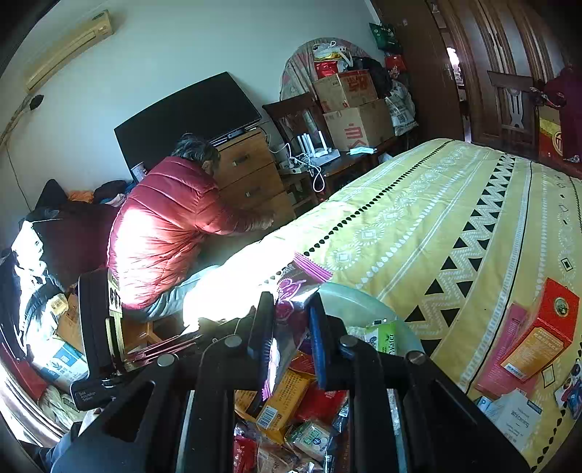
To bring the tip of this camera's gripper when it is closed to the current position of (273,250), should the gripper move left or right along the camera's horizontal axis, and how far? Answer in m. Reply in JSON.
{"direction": "left", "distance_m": 0.047}

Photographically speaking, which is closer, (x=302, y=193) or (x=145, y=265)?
(x=145, y=265)

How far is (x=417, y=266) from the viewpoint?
1.349ft

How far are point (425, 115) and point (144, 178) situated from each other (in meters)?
2.546

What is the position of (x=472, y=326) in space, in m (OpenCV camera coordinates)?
(0.310, 0.144, 0.264)

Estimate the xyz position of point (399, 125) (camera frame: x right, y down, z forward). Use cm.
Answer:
(88.9, -94.3, 147.4)

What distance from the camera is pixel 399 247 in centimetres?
46.7

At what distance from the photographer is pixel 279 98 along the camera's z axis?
54.51 inches

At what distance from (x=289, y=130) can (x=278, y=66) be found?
55.5 centimetres

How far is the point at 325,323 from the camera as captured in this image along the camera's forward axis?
8.7 cm

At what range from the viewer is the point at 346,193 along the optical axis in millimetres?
727

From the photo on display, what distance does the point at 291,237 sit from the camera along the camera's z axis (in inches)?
25.04

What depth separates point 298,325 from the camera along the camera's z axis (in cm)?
10.2

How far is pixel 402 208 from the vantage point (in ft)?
1.879

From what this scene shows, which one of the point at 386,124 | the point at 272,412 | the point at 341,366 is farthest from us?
the point at 386,124

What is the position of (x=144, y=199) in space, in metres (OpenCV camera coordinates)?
(-0.467, -0.135, 0.602)

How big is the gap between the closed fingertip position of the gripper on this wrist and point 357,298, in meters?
0.175

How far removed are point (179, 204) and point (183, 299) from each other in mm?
318

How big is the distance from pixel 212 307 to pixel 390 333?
43.0 cm

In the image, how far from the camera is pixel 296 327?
4.00 inches

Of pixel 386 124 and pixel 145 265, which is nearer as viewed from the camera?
pixel 145 265

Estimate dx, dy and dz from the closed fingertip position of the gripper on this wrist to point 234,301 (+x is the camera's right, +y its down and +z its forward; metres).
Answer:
(-0.133, 0.105, 0.377)

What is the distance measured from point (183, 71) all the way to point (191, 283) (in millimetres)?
1342

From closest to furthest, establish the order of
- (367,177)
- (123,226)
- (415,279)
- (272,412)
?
1. (272,412)
2. (415,279)
3. (123,226)
4. (367,177)

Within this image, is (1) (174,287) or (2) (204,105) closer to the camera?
(1) (174,287)

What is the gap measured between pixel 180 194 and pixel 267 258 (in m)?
0.350

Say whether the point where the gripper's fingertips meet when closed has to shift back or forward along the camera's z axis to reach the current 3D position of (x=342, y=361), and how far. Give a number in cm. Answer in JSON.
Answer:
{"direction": "back", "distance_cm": 6.1}
